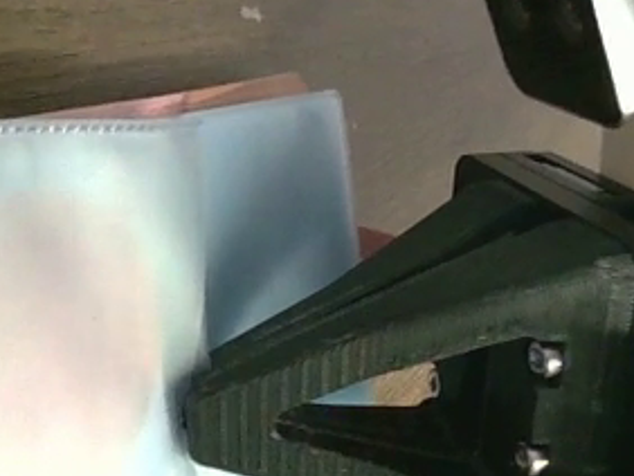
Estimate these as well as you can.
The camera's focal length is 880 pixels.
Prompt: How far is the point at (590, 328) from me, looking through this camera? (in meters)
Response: 0.150 meters

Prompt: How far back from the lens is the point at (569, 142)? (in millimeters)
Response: 549 millimeters

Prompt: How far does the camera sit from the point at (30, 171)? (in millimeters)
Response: 134 millimeters

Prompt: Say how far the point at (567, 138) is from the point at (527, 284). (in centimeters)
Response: 41.8 centimeters

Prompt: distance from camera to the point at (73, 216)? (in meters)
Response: 0.140 meters

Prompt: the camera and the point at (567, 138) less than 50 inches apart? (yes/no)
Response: yes

